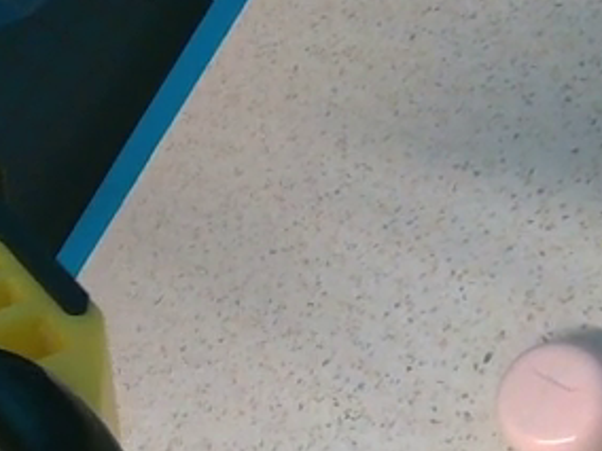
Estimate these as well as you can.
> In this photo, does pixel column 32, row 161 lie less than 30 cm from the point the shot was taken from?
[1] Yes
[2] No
2
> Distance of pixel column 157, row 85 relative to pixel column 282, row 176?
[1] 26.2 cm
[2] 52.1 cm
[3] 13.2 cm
1
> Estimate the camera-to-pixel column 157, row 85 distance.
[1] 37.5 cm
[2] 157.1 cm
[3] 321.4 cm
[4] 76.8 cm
4
